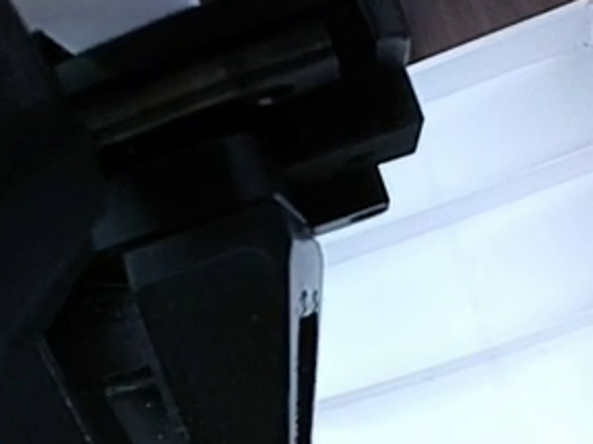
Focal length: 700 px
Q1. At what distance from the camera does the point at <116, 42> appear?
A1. 8.8 centimeters

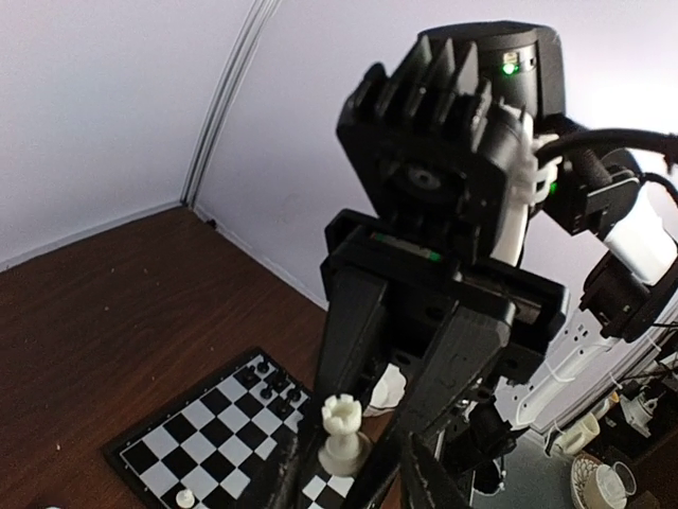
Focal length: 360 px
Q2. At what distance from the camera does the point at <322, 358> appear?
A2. 11.6 centimeters

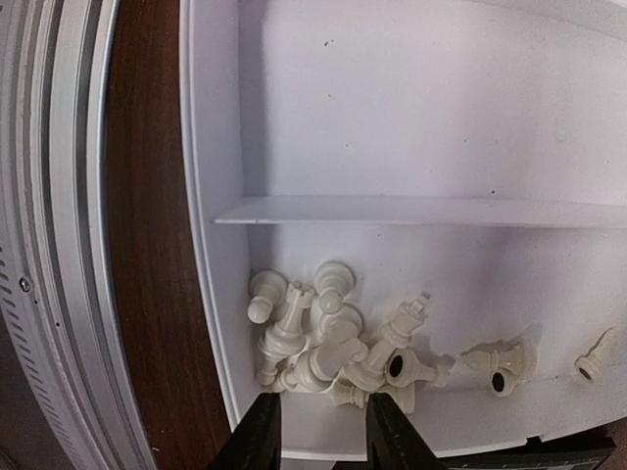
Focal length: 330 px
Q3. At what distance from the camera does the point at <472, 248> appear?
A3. 12.4 centimeters

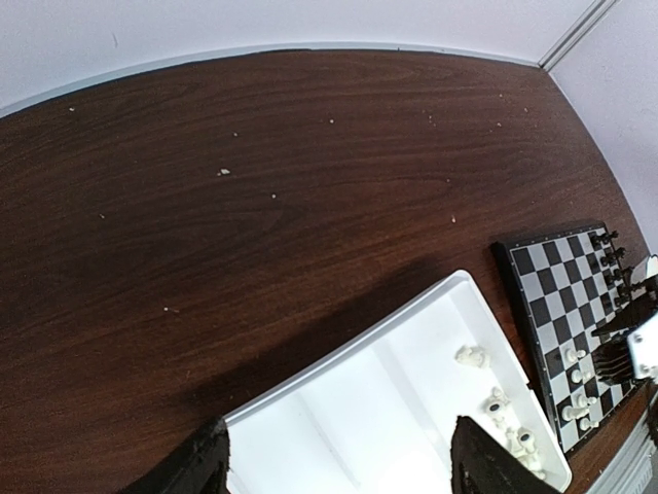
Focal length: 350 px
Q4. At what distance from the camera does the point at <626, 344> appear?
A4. 19.7 centimeters

